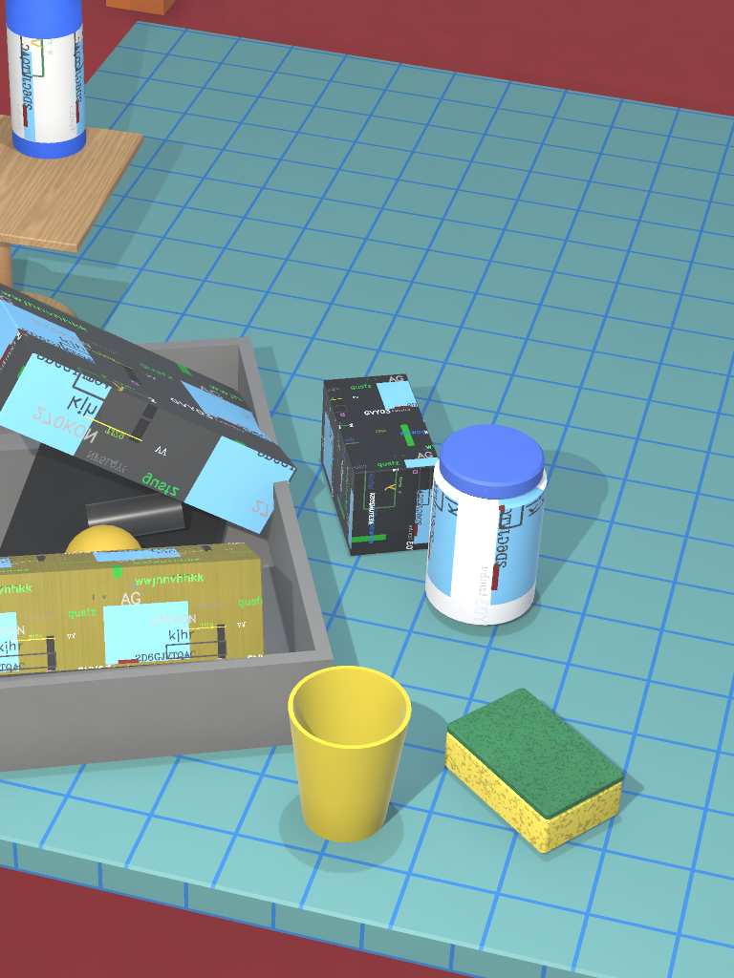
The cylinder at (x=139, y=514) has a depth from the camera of 1.7 m.
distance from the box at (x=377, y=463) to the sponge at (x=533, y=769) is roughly 0.3 m
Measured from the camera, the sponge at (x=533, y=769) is 1.5 m away.
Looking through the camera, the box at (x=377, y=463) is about 1.7 m away.
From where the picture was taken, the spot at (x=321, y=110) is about 2.4 m away.
